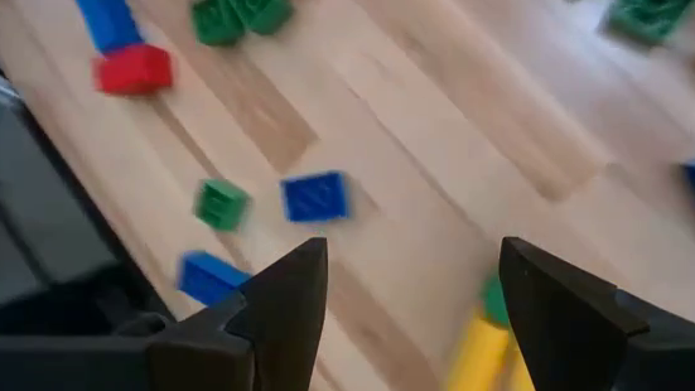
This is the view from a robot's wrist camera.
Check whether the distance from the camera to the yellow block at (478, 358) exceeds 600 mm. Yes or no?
No.

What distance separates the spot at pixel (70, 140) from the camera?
439 mm.

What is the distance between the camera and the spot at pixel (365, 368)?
317 mm.

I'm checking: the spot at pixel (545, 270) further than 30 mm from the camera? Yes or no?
Yes.

